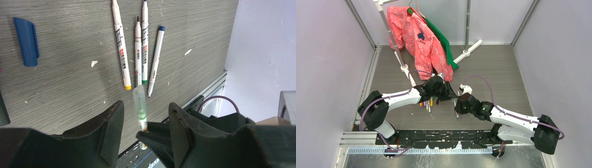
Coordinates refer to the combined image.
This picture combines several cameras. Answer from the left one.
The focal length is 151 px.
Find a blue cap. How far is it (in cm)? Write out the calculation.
Pixel: (26, 42)
Endpoints: (23, 18), (34, 66)
Apparent span = √((34 − 23)² + (66 − 18)²) = 49 px
Real span ≈ 4.1 cm
Distance = focal length × real span / apparent span = 151 × 4.1 / 49 = 12.6 cm
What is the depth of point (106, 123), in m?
0.086
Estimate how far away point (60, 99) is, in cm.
17.9
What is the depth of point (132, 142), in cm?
31.2
